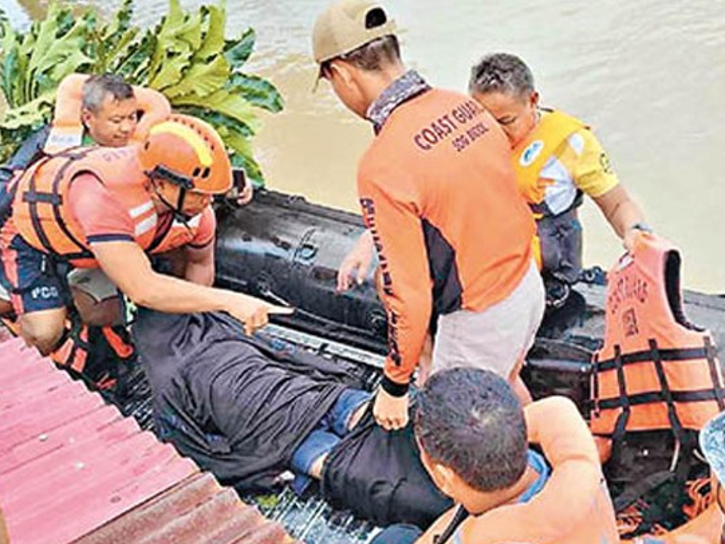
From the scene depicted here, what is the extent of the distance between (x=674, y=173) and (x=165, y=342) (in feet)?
18.2

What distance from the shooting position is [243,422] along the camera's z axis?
3564 mm

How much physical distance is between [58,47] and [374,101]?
14.3 feet

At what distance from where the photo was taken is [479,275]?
296 centimetres

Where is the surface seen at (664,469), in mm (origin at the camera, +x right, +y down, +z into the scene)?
(1000, 656, 3091)

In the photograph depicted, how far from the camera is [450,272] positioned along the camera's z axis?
2.91 metres

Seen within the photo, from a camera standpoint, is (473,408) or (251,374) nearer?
(473,408)

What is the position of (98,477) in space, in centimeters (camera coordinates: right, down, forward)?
(-65, 50, 230)

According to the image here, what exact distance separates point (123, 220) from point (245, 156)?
257 centimetres

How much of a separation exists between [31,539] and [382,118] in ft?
4.84

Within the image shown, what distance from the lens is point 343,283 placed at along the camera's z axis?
3.76 meters

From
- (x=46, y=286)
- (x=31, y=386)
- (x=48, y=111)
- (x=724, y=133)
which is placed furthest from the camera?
(x=724, y=133)

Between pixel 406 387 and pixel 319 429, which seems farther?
pixel 319 429

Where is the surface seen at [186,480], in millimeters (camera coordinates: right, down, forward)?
(-427, 507, 2284)

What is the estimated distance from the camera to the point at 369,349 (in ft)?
14.4

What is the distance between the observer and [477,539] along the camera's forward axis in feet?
6.58

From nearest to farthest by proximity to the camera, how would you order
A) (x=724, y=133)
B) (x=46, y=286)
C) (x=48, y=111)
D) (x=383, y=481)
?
(x=383, y=481), (x=46, y=286), (x=48, y=111), (x=724, y=133)

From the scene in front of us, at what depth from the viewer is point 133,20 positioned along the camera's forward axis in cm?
1318

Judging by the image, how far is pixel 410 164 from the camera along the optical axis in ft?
8.80

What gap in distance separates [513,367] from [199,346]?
1290 mm

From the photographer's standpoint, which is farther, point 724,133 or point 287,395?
point 724,133

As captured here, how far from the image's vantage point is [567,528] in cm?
195

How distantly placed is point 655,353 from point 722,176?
5318 mm
